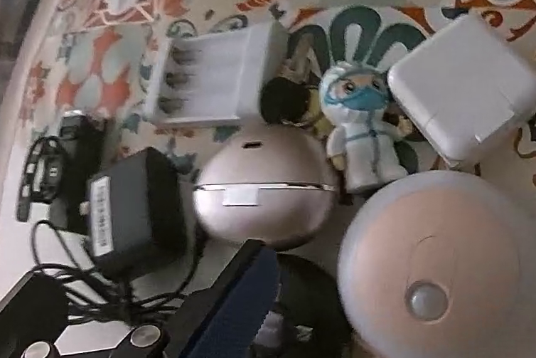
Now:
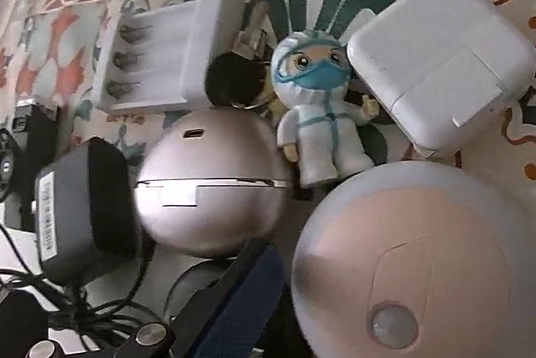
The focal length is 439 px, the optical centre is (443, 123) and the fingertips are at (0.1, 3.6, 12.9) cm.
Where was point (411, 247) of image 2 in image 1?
[440, 239]
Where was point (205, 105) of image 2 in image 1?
[258, 122]
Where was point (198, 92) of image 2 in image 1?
[251, 110]
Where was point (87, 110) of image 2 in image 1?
[135, 123]
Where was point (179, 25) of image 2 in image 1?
[229, 51]
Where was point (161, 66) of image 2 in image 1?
[212, 86]
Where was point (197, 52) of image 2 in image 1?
[250, 75]
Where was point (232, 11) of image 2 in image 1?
[279, 41]
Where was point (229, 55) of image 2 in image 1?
[280, 79]
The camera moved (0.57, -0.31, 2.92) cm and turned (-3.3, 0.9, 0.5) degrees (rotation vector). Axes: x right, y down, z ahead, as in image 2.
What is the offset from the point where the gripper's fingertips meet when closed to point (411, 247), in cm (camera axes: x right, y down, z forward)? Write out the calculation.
Match in image 1: (440, 239)
Lens distortion: small
Corrected for the turn = (440, 239) rotated by (3.3, -0.9, -0.5) degrees = (434, 212)
Disparity in y = 212 − 247 = -35 px
Pixels from centre = 212 − 123 = 89 px
Depth = (focal length × move down − pixels from centre × move ahead) ÷ disparity = (439 × (-0.31) − 89 × 2.92) ÷ (-35) = (-136.09 − 259.88) ÷ (-35) = -395.97 ÷ (-35) = 11.3 cm
Right of the camera = (x − centre x) × depth ÷ focal length = (411 − 443) × 11.3 ÷ 439 = -0.8 cm
Down from the camera = (y − centre y) × depth ÷ focal length = (247 − 123) × 11.3 ÷ 439 = 3.2 cm
Offset = (right, down, depth) − fingertips = (-0.8, 3.2, 11.3) − (0.1, 3.6, 12.9) = (-0.9, -0.4, -1.6) cm
Between the fingers? yes
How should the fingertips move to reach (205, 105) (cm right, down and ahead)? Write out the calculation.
Match in image 1: (258, 122)
Lens distortion: too large to triangulate
Depth by eye ≈ 14.9 cm
Right of the camera ≈ -9.0 cm
Down from the camera ≈ -0.7 cm
Offset = (right, down, depth) − fingertips = (-9.0, -0.7, 14.9) − (0.1, 3.6, 12.9) = (-9.1, -4.3, 2.0) cm
Between the fingers? no
